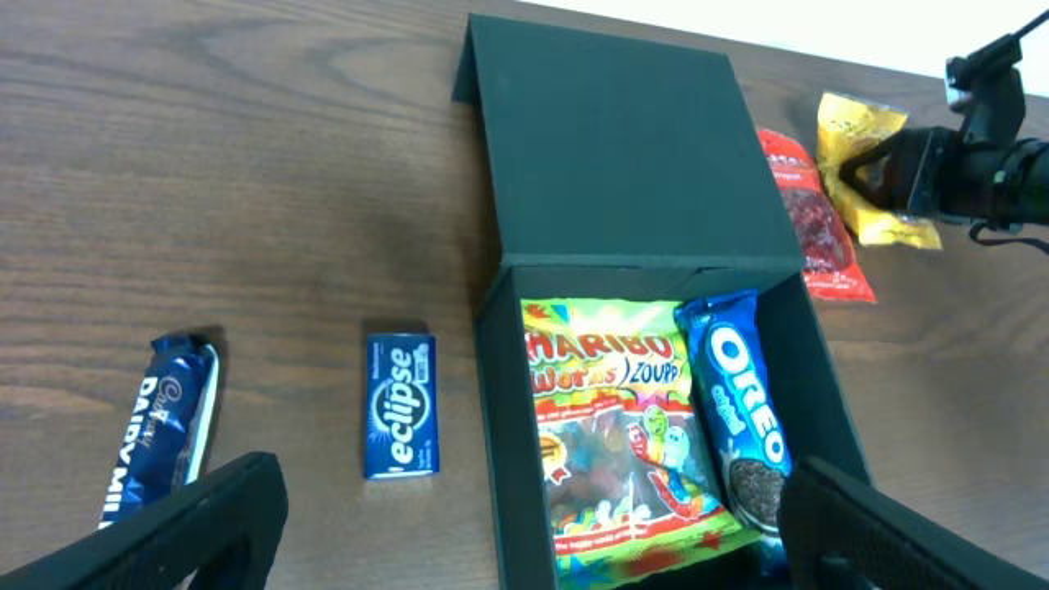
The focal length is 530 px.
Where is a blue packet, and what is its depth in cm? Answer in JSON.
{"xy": [715, 318], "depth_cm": 34.8}
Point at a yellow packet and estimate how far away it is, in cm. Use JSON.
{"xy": [858, 123], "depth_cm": 49.0}
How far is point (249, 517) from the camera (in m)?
0.085
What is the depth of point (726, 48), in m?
0.544
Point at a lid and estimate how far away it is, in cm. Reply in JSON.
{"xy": [631, 177], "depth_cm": 32.1}
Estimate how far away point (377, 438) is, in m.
0.277
